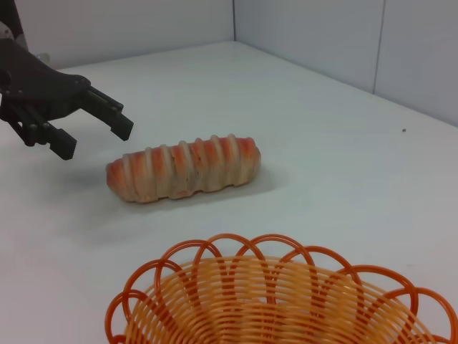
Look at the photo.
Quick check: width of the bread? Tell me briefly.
The bread measures 52 mm across.
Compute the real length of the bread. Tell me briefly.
In real life, the bread is about 145 mm long.
